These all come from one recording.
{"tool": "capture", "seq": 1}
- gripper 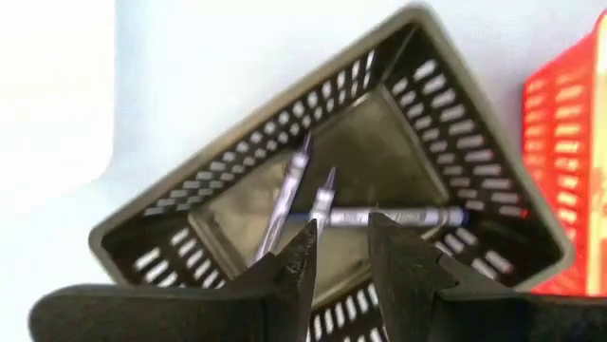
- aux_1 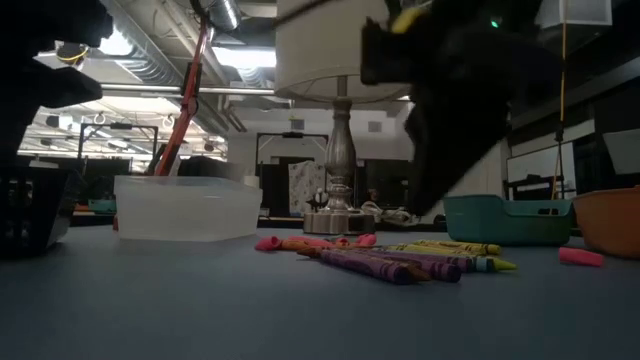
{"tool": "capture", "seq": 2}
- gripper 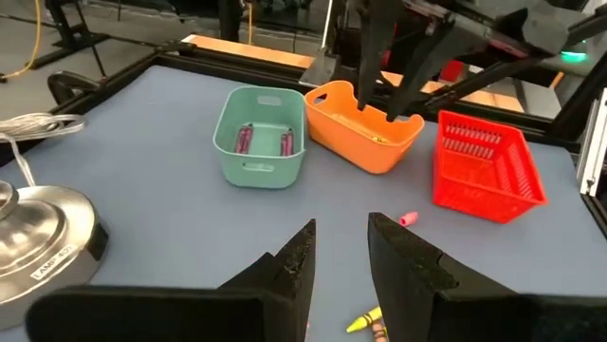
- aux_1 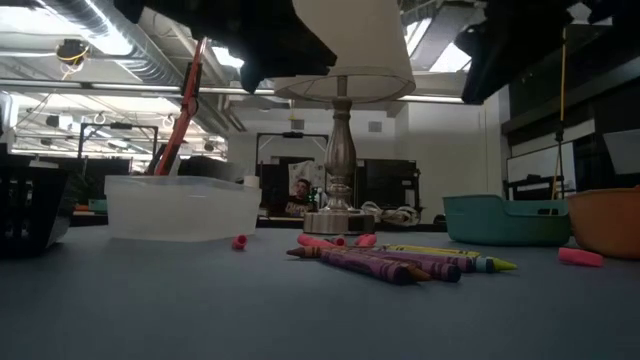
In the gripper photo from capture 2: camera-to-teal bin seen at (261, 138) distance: 44.4cm
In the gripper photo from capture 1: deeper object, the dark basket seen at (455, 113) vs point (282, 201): point (282, 201)
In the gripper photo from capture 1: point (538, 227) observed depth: 11.7cm
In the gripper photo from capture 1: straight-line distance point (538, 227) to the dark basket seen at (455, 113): 5.4cm
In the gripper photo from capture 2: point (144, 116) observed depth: 45.8cm
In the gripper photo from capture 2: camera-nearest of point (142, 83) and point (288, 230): point (288, 230)
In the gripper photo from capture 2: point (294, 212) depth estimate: 35.2cm
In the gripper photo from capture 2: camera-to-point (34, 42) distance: 242.5cm
